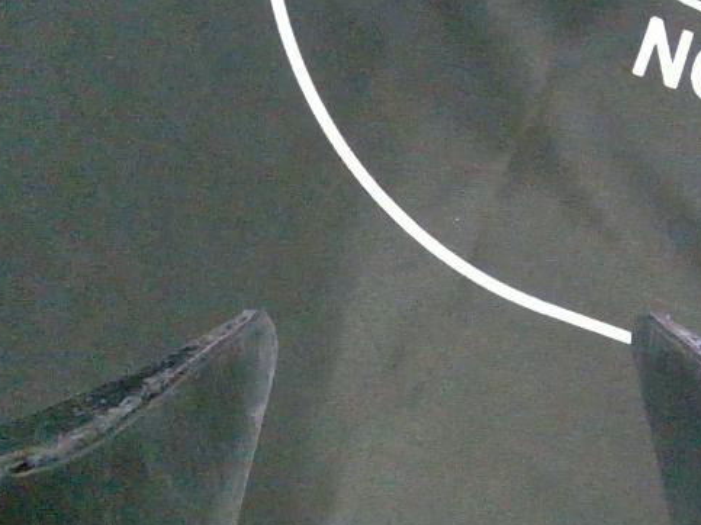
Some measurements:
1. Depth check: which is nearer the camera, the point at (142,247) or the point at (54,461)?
the point at (54,461)
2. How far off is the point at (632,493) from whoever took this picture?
219mm
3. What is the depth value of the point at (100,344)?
231mm
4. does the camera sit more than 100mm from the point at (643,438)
yes
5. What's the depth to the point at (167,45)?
224mm
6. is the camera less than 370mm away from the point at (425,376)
yes
